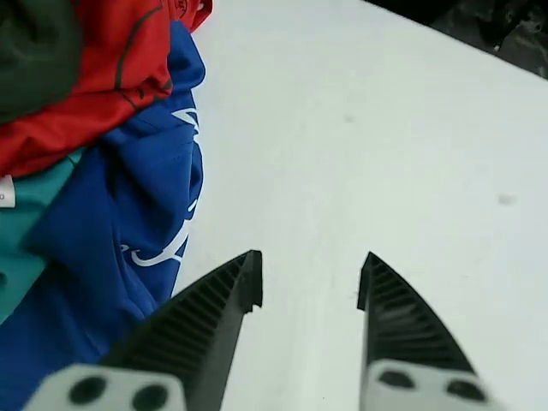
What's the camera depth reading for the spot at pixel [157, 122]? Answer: 0.244 m
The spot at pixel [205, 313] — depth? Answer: 0.099 m
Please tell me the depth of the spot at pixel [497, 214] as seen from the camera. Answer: 0.354 m
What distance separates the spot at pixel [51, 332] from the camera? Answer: 0.205 m
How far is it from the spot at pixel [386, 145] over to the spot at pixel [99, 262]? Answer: 0.251 m
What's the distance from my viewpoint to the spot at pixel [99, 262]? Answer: 0.195 m
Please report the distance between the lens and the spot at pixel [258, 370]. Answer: 0.245 m
